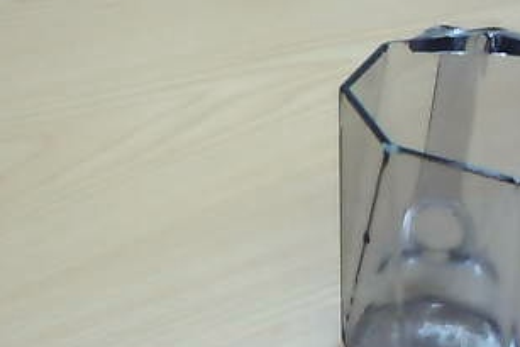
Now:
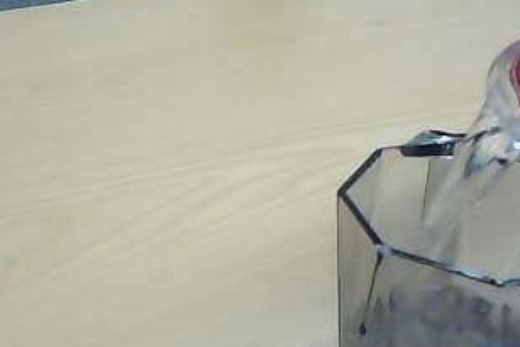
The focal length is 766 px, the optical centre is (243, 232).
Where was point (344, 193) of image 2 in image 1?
[347, 90]
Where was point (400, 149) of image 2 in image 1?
[409, 44]
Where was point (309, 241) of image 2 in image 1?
[309, 155]
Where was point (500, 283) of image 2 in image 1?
[518, 181]
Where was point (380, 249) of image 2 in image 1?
[386, 148]
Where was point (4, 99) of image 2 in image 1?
out of view
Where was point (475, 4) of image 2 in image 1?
out of view
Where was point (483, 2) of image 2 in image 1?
out of view
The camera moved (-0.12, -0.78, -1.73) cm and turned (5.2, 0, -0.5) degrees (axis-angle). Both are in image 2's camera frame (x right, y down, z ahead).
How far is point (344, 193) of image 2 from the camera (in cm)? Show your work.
Match in image 1: (347, 90)
Lens distortion: small
Corrected for the turn = (347, 90) rotated by (-5.2, 0, 0.5) degrees = (347, 162)
Disparity in y = 162 - 193 = -31 px
Pixels from centre = 162 - 232 = -70 px
Depth = (focal length * move down - pixels from centre * move ahead) / disparity = (766 * (-0.78) - (-70) * (-1.73)) / (-31) = (-597.48 - 121.1) / (-31) = -718.58 / (-31) = 23.2 cm
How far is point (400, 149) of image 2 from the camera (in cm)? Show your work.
Match in image 1: (409, 44)
Lens distortion: small
Corrected for the turn = (409, 44) rotated by (-5.2, 0, 0.5) degrees = (407, 118)
Disparity in y = 118 - 149 = -31 px
Pixels from centre = 118 - 232 = -114 px
Depth = (focal length * move down - pixels from centre * move ahead) / disparity = (766 * (-0.78) - (-114) * (-1.73)) / (-31) = (-597.48 - 197.22) / (-31) = -794.7 / (-31) = 25.6 cm
